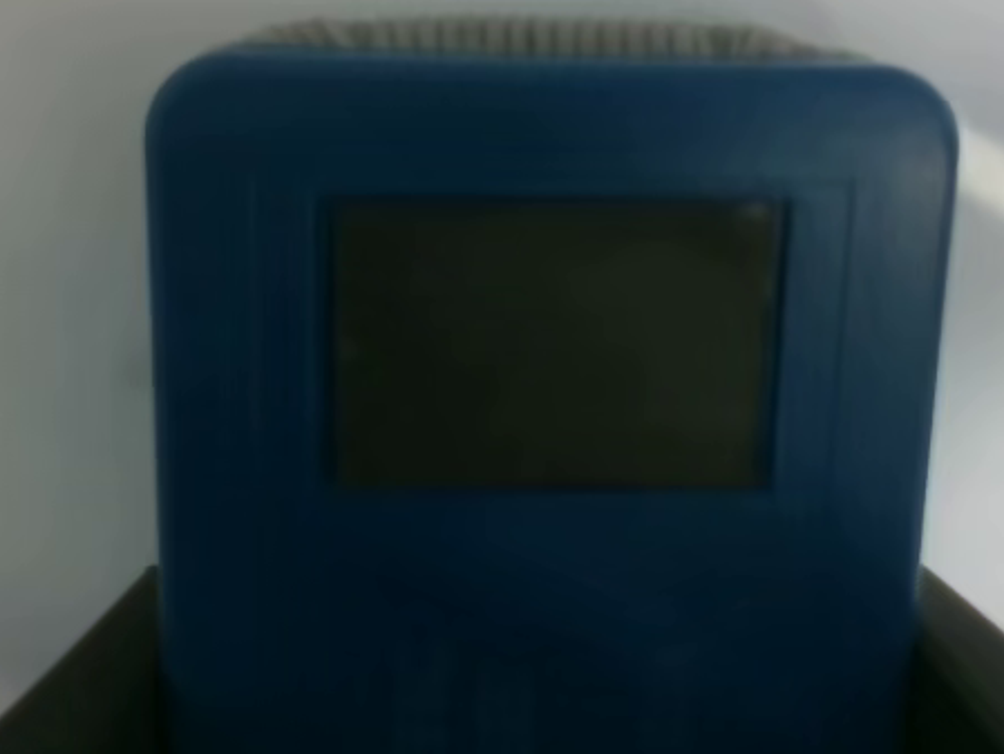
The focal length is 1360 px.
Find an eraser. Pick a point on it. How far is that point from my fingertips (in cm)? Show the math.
Where the fingertips would meet: pixel (518, 692), depth ≈ 12.0 cm
Eraser: pixel (542, 441), depth ≈ 10.2 cm
Forward = object depth - fingertip depth = 10.2 - 12.0 = -1.8 cm
Right of the fingertips ≈ 0.1 cm
Down from the fingertips ≈ -2.3 cm
Total distance = √(forward² + right² + down²) = √((-1.8)² + 0.1² + (-2.3)²) = 2.9 cm
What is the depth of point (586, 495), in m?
0.103
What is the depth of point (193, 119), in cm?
9.7
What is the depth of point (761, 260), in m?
0.101
